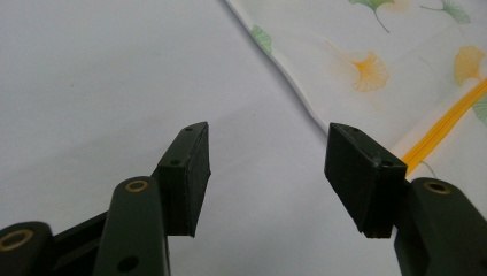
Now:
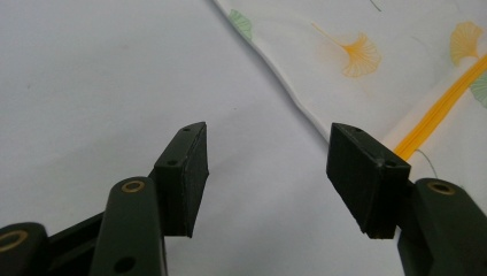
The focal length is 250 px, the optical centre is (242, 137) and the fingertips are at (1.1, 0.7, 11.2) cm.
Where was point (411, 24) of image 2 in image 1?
[418, 46]
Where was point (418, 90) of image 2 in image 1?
[424, 106]
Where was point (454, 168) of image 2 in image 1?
[456, 180]
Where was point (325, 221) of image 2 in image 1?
[328, 224]
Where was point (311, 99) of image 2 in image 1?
[324, 110]
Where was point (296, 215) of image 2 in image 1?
[300, 217]
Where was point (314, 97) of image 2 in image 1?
[327, 108]
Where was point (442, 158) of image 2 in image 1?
[445, 170]
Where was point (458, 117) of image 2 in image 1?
[461, 134]
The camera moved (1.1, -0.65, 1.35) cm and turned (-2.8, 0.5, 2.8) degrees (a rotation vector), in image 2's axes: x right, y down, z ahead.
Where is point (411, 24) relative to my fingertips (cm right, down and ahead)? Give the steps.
In image 1: (418, 46)
Lens distortion: small
Without the rotation = (418, 46) rotated by (2.8, -0.5, -2.8) degrees = (413, 24)
Shift in x = 413 - 411 = 2 px, too small to triangulate
Estimated depth ≈ 23.1 cm
Right of the camera ≈ 15.9 cm
Down from the camera ≈ -10.6 cm
From the fingertips = (right, down, depth) - fingertips = (15.9, -10.6, 23.1) - (1.1, 0.7, 11.2) = (14.8, -11.3, 11.9) cm
Between the fingers? no
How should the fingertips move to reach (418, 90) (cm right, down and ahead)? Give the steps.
In image 1: (424, 106)
Lens distortion: small
Without the rotation = (424, 106) rotated by (2.8, -0.5, -2.8) degrees = (420, 85)
Shift in y = 85 - 90 = -5 px, too small to triangulate
Estimated depth ≈ 20.5 cm
Right of the camera ≈ 14.7 cm
Down from the camera ≈ -3.9 cm
From the fingertips = (right, down, depth) - fingertips = (14.7, -3.9, 20.5) - (1.1, 0.7, 11.2) = (13.6, -4.6, 9.3) cm
Between the fingers? no
